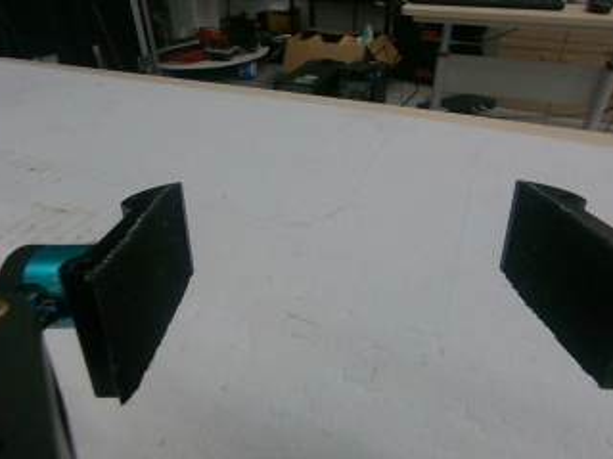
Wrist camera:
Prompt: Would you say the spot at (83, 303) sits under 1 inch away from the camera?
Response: No

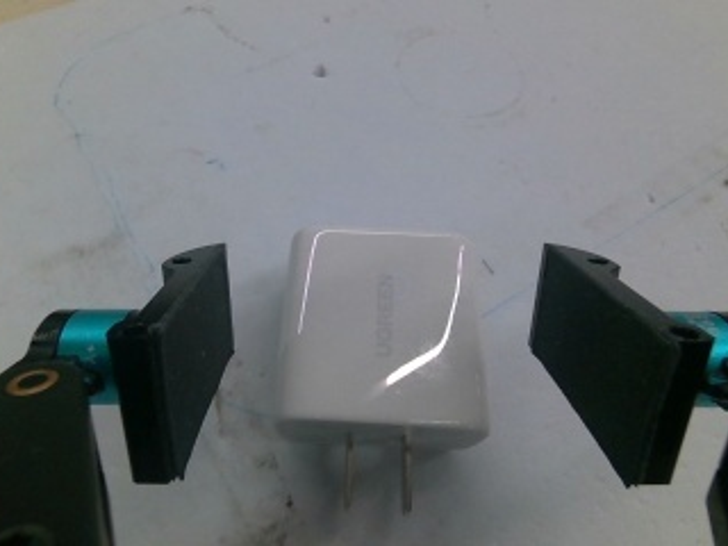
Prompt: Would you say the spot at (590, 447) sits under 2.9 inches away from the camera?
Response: No

